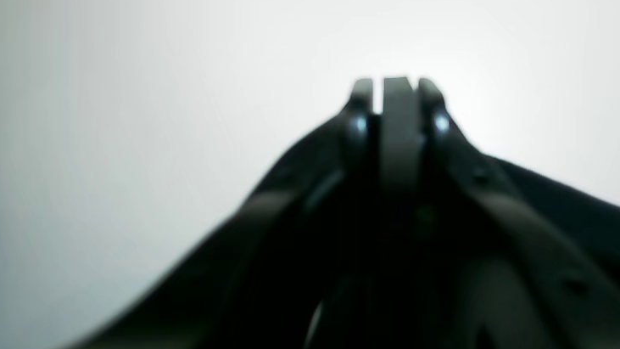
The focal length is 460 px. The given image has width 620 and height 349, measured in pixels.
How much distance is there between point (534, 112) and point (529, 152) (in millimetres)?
24

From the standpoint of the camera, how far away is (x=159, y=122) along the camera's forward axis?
25.5cm

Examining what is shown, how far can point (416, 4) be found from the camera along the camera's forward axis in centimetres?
26.5

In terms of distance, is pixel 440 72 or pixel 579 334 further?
pixel 440 72

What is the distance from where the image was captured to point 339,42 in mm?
261

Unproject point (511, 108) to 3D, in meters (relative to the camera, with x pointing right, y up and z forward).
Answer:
(0.107, 0.035, 0.231)

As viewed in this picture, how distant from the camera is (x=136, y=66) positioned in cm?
27.1

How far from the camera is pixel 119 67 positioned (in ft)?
0.89

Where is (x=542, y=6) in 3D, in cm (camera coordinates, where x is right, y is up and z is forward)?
(14.0, 10.1, 25.3)

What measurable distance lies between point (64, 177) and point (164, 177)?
5.0cm

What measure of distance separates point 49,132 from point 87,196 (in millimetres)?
46

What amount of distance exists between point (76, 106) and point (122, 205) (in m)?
0.07

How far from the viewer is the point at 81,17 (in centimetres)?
29.0

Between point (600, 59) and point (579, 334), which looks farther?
point (600, 59)

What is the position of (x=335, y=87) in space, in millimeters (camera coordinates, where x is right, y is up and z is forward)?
(14, 47, 250)

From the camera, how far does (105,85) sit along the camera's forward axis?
0.881 feet

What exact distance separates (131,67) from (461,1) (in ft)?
0.64

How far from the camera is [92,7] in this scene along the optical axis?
0.29m

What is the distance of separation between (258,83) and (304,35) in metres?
0.04

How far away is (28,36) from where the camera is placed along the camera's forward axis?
0.29 m
